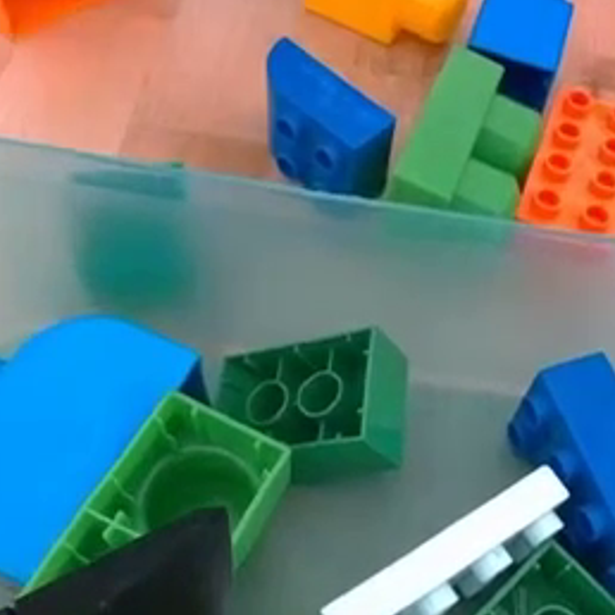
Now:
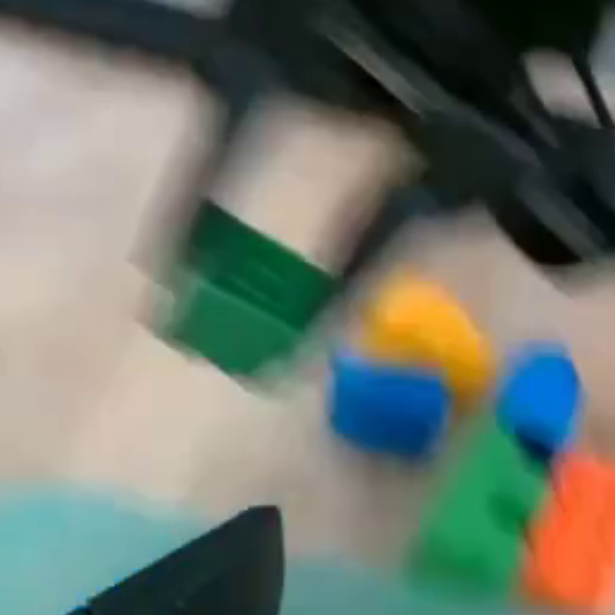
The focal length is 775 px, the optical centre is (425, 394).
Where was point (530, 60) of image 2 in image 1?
moved
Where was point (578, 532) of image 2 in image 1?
[577, 168]
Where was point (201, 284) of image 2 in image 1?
out of view
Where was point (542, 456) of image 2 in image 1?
[530, 87]
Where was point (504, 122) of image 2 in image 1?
moved
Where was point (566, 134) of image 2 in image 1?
moved
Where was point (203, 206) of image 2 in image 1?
out of view
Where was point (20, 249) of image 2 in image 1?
out of view
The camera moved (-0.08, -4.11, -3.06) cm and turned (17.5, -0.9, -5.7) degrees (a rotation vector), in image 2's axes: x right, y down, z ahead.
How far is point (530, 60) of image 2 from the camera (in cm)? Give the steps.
In image 1: it moved, so can't triangulate
Depth ≈ 20.0 cm
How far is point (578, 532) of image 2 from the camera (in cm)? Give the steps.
In image 1: (577, 168)
Lens distortion: small
With the camera's turn undone = (577, 168) rotated by (-17.5, 0.9, 5.7) degrees = (593, 426)
Shift in y = 426 − 532 = -106 px
Pixels from centre = 426 − 394 = 32 px
Depth = (focal length × move down − pixels from centre × move ahead) / shift = (775 × (-4.11) − 32 × (-3.06)) / (-106) = (-3185.25 − (-97.92)) / (-106) = -3087.33 / (-106) = 29.1 cm
